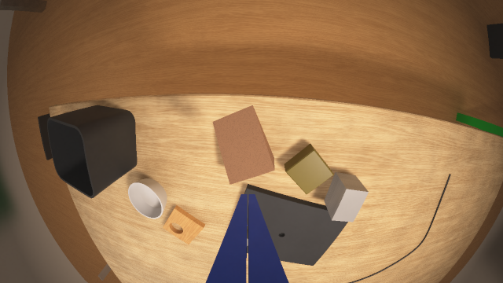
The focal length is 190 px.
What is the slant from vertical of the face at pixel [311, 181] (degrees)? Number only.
90
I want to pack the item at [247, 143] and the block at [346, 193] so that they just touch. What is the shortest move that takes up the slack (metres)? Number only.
0.097
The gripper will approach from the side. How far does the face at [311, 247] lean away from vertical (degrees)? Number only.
90
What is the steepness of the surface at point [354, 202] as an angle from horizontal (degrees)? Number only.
0
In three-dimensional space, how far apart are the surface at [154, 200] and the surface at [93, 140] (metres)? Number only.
0.170
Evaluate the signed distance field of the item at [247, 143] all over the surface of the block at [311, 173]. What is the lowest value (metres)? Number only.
0.017
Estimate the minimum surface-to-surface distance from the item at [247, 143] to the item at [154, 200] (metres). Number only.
0.134
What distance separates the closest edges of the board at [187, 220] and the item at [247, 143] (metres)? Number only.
0.132
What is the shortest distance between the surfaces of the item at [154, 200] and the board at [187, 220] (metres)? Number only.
0.015
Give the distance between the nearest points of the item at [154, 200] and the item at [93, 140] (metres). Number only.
0.021
